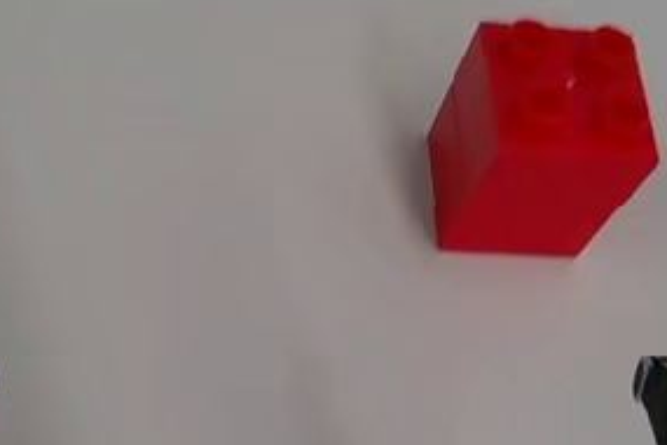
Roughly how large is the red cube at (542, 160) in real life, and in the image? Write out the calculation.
Physical size ≈ 4.6 cm
Opposite edges: (542, 24), (542, 256)
Apparent size = 256 - 24 = 232 px
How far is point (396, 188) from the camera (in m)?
0.199
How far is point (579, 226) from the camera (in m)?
0.184
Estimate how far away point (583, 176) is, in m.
0.171
